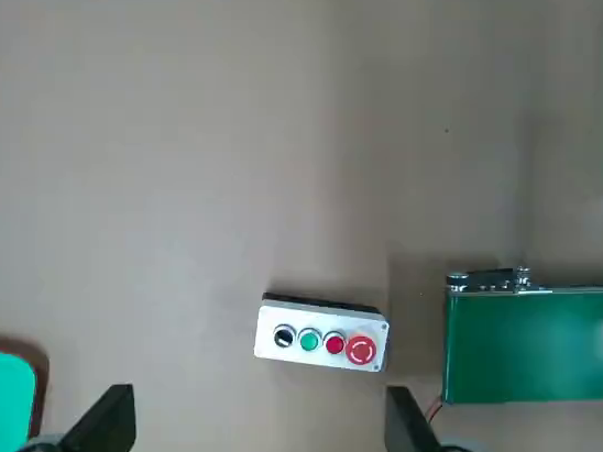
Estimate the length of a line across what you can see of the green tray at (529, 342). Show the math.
Actual size ≈ 15.8 cm
Edge pixels: (539, 287), (539, 400)
Size in pixels = 400 − 287 = 113 px
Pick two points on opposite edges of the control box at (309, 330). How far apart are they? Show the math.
Actual size ≈ 17.0 cm
Edge pixels: (258, 324), (387, 341)
Size in pixels = √((387 − 258)² + (341 − 324)²) = 130 px
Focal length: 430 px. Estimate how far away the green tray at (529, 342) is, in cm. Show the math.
Distance = focal length × actual size ÷ size in pixels = 430 × 15.8 ÷ 113 = 60.1 cm
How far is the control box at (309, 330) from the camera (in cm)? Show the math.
Distance = focal length × actual size ÷ size in pixels = 430 × 17.0 ÷ 130 = 56.2 cm
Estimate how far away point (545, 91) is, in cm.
57.2
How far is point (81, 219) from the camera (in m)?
0.596
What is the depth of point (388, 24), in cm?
55.5
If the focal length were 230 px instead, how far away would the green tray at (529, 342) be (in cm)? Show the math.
Distance = focal length × actual size ÷ size in pixels = 230 × 15.8 ÷ 113 = 32.2 cm
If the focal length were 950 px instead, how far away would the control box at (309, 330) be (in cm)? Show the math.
Distance = focal length × actual size ÷ size in pixels = 950 × 17.0 ÷ 130 = 124.2 cm
